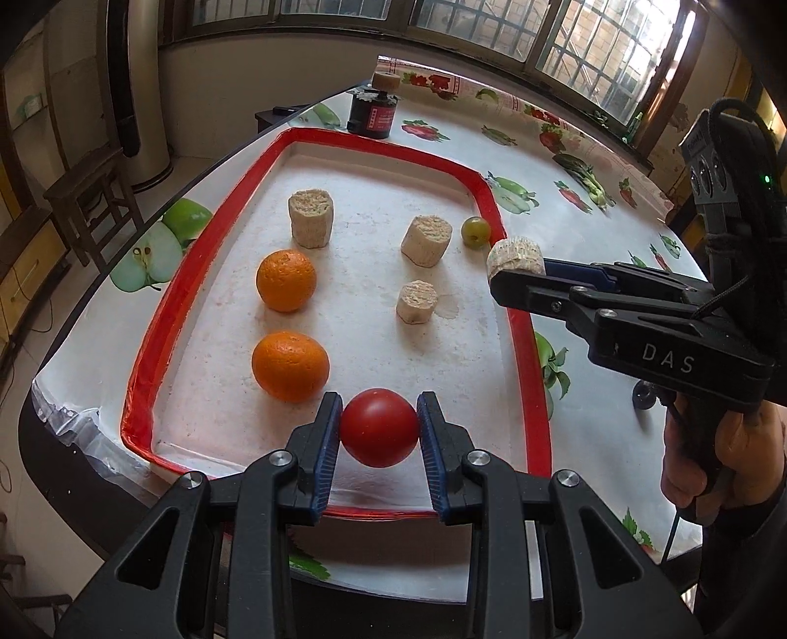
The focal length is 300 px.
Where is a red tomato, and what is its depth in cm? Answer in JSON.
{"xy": [380, 426], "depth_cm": 10.3}
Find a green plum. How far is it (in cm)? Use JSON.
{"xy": [476, 232], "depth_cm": 23.1}
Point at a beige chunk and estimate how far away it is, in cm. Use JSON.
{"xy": [515, 257], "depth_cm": 14.1}
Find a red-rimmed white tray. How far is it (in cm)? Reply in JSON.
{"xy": [168, 324], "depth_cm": 13.0}
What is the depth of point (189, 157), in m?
1.533
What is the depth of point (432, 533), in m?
0.122
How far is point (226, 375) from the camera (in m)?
0.144
